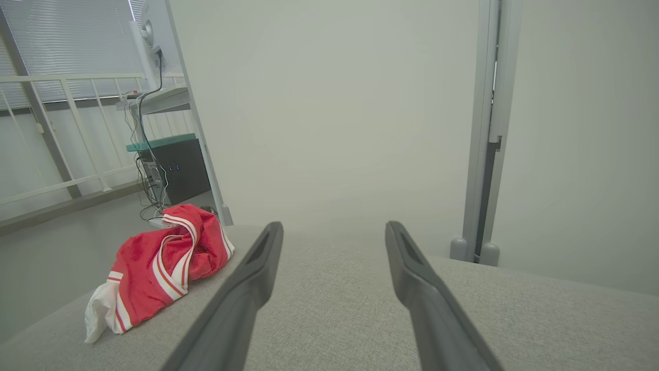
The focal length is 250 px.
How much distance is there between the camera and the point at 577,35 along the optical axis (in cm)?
40.5

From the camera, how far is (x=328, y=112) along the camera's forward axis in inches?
27.81

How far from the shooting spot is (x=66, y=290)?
5.523 feet

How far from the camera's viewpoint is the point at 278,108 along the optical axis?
0.787 meters

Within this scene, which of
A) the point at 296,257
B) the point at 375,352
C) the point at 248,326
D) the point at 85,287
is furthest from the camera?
the point at 85,287

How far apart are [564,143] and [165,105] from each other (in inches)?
63.34

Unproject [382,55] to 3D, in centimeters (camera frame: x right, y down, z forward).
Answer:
(12.4, -35.1, 58.3)

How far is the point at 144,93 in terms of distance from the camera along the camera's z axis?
1.377 metres

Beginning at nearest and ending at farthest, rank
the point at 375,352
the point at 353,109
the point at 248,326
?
the point at 248,326 → the point at 375,352 → the point at 353,109

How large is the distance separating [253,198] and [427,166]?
668 millimetres

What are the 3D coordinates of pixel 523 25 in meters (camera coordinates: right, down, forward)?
(0.353, -0.329, 0.440)

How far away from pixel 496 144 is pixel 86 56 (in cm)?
293.7

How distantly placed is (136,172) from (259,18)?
7.660 ft

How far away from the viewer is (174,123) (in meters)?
2.349

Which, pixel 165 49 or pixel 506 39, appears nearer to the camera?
pixel 506 39

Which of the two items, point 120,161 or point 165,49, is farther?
point 120,161

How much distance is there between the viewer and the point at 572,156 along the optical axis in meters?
0.467

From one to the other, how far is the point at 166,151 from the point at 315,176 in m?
1.452

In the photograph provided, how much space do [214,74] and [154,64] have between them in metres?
0.791

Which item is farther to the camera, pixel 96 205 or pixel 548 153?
pixel 96 205

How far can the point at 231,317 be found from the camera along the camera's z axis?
0.213 ft

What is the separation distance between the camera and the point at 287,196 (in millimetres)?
906

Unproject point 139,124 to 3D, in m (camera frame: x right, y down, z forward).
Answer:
(-1.171, -0.510, 1.541)
